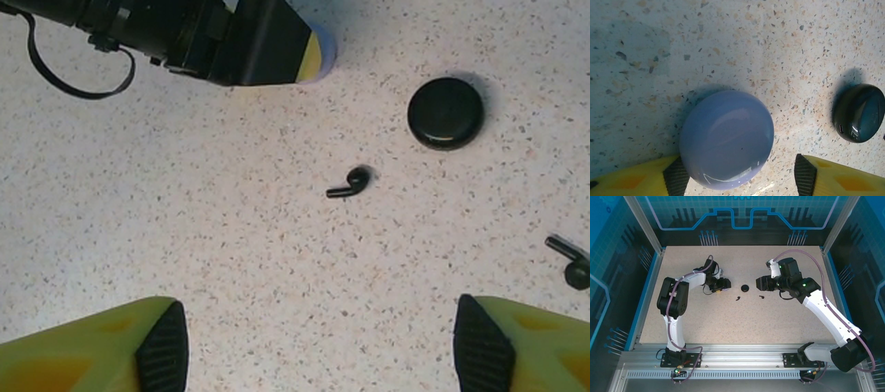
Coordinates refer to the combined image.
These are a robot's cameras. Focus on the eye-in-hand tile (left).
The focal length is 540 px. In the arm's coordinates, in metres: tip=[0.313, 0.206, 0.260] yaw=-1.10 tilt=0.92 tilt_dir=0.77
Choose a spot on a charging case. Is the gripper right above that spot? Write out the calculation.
Charging case: at (446, 113)
Where the gripper would land: (477, 342)
Offset right in the picture ≈ -0.001 m
Offset up in the picture ≈ 0.135 m
Picture right, in the arm's axes = (cos(yaw), sin(yaw)) = (cos(-1.10), sin(-1.10)) = (0.454, -0.891)
Picture up, in the arm's axes = (-sin(yaw), cos(yaw)) = (0.891, 0.454)
Move = offset right × picture right + offset up × picture up = -0.001 × (0.454, -0.891) + 0.135 × (0.891, 0.454) = (0.120, 0.062) m
Target = tip + move = (0.313, 0.206) + (0.120, 0.062) = (0.433, 0.268) m
Length of the move = √(0.120² + 0.062²) = 0.135 m
Lined up (within 0.02 m)? 0.135 ≥ 0.02, so no
